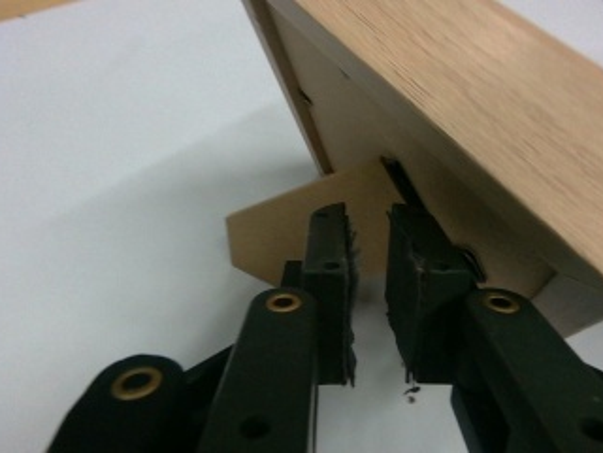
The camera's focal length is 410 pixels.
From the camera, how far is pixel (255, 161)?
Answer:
21.0 cm
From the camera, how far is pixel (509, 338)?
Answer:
5.8 cm
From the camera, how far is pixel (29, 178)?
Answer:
19.5 cm
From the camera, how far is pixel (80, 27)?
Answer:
27.0 cm
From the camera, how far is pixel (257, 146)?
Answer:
21.7 cm
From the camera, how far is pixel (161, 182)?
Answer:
19.8 cm
